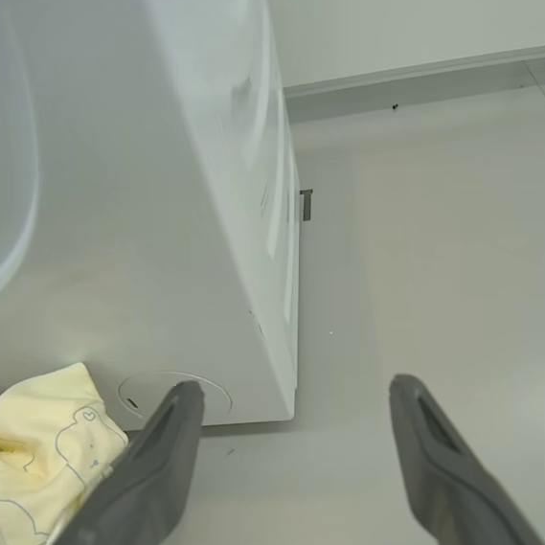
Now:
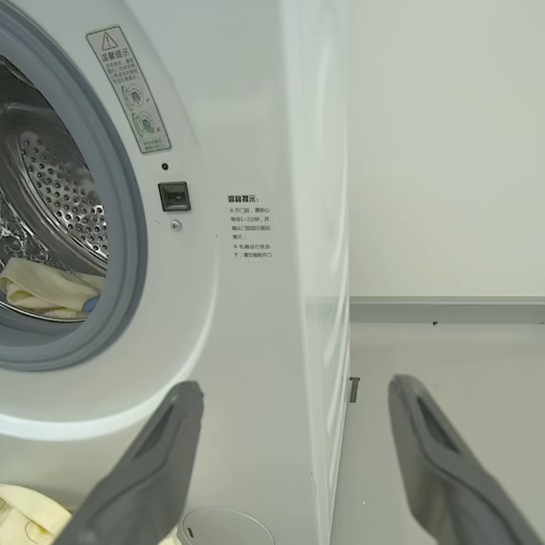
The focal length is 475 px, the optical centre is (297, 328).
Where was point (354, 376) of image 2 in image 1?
[306, 189]
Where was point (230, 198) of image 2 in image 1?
out of view
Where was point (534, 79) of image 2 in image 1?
out of view
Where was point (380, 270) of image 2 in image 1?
[319, 45]
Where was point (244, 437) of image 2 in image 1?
[146, 286]
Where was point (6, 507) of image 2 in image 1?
out of view
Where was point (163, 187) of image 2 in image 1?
out of view
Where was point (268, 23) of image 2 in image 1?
out of view
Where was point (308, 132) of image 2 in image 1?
out of view
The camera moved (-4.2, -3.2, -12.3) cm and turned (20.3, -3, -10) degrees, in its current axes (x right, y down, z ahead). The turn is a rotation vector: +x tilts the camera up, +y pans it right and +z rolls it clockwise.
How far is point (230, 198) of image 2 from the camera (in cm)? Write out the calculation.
Same point in image 1: out of view, so can't triangulate
Depth ≈ 33.4 cm
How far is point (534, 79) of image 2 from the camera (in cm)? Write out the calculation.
Same point in image 1: out of view, so can't triangulate
Depth ≈ 80.8 cm
